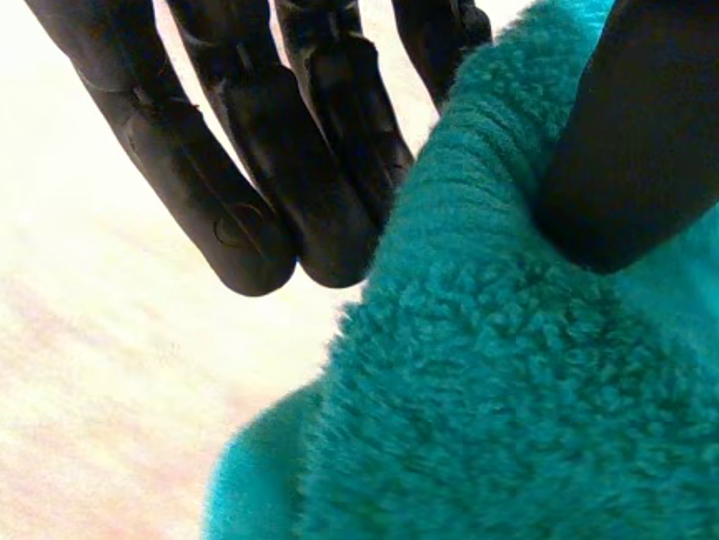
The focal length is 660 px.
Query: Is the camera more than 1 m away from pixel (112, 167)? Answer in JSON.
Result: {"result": false}
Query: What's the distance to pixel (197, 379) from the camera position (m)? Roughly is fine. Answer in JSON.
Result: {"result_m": 0.59}
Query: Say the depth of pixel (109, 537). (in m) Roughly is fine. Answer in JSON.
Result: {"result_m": 0.57}
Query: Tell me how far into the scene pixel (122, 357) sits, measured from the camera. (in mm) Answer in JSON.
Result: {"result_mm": 567}
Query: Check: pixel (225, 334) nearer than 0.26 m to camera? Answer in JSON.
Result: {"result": false}
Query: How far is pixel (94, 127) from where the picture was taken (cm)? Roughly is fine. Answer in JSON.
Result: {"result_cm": 55}
